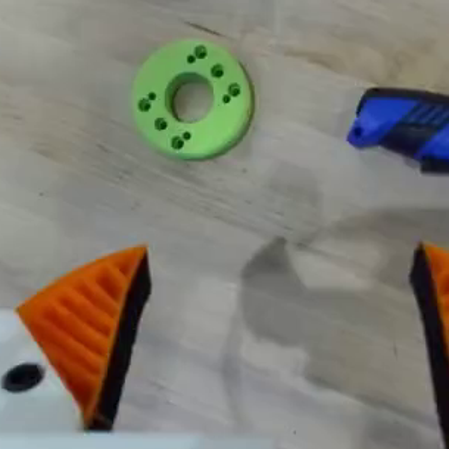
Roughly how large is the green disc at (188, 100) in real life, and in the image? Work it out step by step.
Real size ≈ 9.1 cm
Opposite edges: (131, 100), (252, 100)
Apparent size = 252 - 131 = 121 px
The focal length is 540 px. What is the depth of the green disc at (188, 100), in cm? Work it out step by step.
Depth = focal length · real size / apparent size = 540 · 9.1 / 121 = 40.6 cm
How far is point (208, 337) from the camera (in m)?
0.418
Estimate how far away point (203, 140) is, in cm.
39.7
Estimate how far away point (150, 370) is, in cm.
42.3
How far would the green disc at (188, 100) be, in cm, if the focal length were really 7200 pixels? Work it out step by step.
Depth = focal length · real size / apparent size = 7200 · 9.1 / 121 = 541.5 cm
